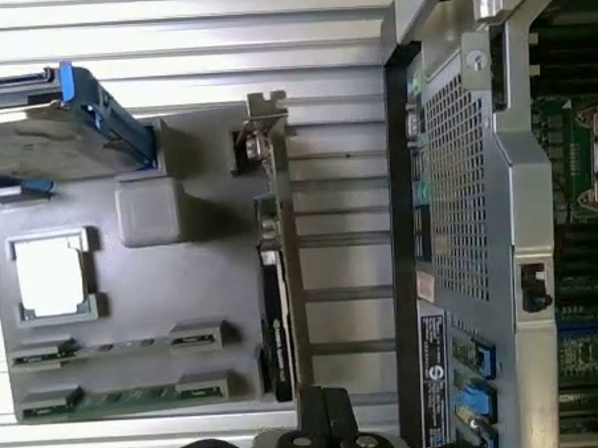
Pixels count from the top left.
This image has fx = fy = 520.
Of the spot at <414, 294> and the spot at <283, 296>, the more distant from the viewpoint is the spot at <414, 294>.
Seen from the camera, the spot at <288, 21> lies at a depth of 39 cm.
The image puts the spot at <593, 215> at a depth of 37 cm.
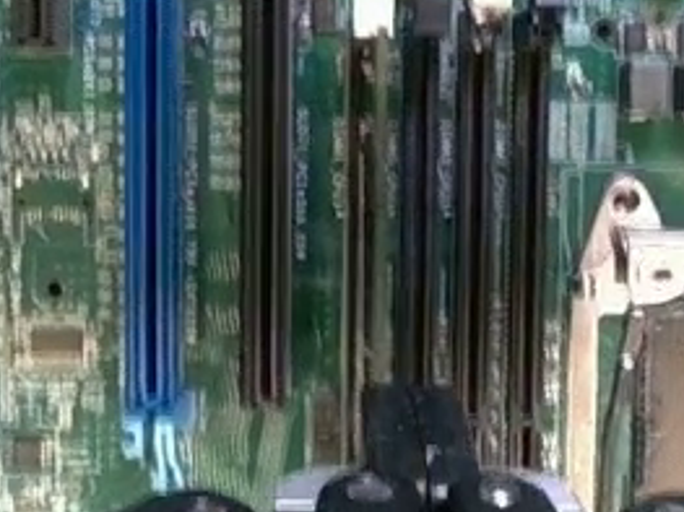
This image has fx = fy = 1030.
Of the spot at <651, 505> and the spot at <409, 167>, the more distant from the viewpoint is the spot at <409, 167>.
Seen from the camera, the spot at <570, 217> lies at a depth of 20 cm.
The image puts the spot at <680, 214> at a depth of 20 cm.
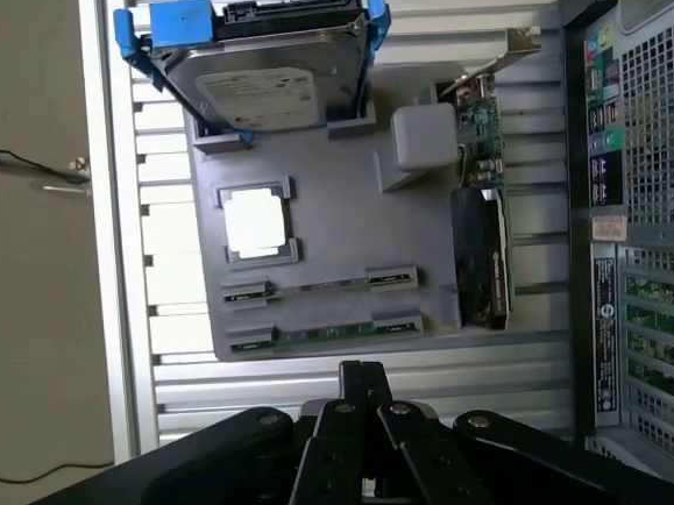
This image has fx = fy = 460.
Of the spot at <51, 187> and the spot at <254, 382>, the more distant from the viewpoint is the spot at <51, 187>.
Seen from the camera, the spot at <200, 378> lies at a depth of 36 cm.
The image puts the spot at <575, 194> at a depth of 35 cm.
